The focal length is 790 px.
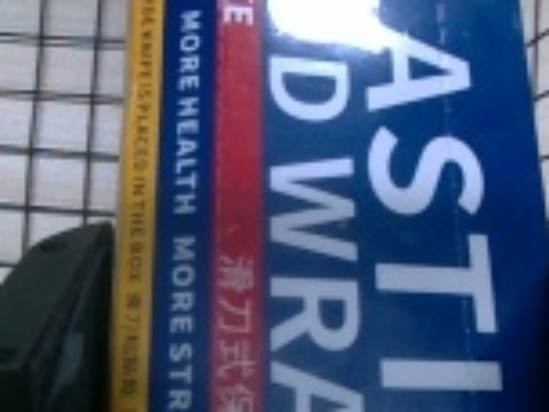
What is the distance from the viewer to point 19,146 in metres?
0.178

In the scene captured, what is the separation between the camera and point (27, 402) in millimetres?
66

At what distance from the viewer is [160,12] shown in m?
0.093

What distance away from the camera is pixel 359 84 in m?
0.092

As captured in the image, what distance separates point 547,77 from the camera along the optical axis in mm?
198

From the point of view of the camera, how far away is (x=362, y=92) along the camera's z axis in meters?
0.092

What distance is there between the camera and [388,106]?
0.092m

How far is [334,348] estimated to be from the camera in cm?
8.1

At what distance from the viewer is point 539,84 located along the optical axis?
0.652ft
